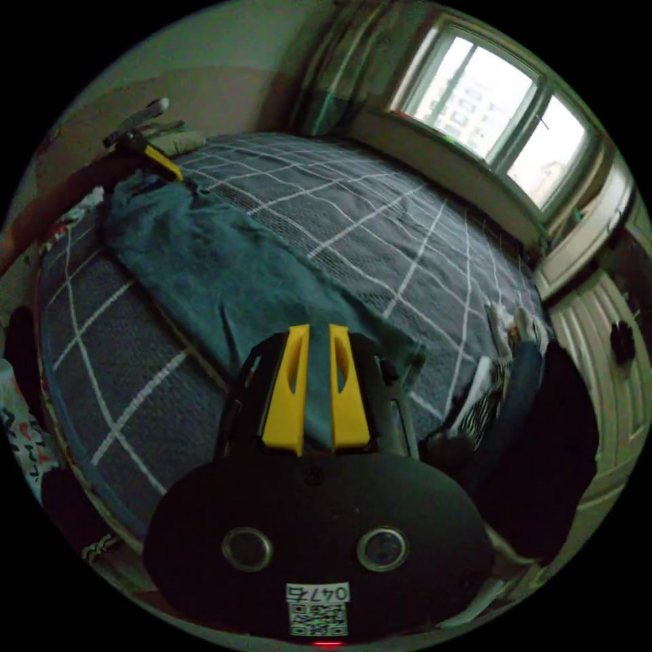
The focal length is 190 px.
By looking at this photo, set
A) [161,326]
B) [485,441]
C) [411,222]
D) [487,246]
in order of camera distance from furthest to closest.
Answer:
[487,246]
[411,222]
[161,326]
[485,441]

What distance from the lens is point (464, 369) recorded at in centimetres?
33.9

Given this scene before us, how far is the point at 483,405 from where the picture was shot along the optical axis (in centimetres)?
22.0

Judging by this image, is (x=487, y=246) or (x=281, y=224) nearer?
(x=281, y=224)

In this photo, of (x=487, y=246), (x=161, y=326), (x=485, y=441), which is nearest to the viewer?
(x=485, y=441)

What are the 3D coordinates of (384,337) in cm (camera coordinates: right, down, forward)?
(9.5, 0.8, 31.6)

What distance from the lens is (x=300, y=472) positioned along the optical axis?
4.6cm

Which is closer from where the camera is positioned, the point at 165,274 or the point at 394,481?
the point at 394,481

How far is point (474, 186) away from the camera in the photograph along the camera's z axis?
3.218ft

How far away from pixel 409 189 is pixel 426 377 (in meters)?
1.038

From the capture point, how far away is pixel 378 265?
40.7cm

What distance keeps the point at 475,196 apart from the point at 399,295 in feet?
5.207

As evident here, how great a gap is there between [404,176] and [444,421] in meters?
1.394

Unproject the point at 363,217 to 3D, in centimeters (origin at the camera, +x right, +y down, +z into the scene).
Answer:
(10.3, -33.6, 49.9)

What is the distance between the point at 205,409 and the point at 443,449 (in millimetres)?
306

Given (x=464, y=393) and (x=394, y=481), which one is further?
(x=464, y=393)

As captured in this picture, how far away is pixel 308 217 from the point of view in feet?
1.372

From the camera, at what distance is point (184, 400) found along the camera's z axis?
190 millimetres

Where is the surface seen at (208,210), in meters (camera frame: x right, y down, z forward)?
(-0.264, -0.267, 0.323)

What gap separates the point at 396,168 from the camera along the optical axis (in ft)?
3.342

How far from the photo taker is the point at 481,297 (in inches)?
19.50

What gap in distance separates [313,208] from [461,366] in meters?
0.521

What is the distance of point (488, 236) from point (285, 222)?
1468 mm
